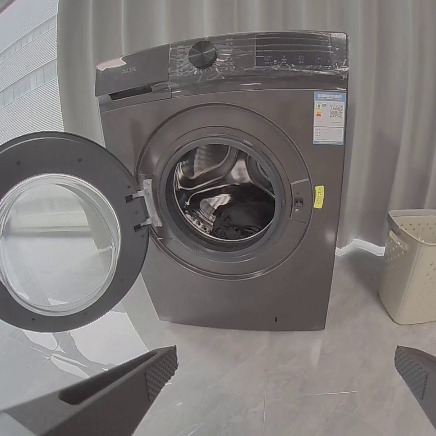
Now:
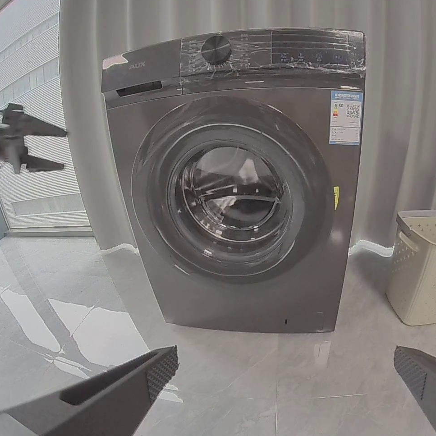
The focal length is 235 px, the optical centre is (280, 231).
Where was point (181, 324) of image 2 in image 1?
[174, 322]
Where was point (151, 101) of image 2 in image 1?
[142, 104]
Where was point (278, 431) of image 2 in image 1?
[266, 427]
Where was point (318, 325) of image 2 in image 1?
[308, 323]
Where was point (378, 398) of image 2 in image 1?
[367, 396]
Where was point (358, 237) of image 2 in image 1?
[352, 237]
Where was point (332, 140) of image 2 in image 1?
[316, 140]
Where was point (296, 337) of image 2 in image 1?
[286, 335]
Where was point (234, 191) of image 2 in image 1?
[226, 191]
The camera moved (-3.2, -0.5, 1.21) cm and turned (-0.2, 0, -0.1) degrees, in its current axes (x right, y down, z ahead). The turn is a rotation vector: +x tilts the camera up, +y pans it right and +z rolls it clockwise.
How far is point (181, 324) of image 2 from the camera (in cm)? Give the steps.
Match in image 1: (174, 322)
Lens distortion: too large to triangulate
Estimated depth ≈ 74.5 cm
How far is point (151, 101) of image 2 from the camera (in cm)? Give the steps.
Match in image 1: (142, 104)
Lens distortion: too large to triangulate
Estimated depth ≈ 42.8 cm
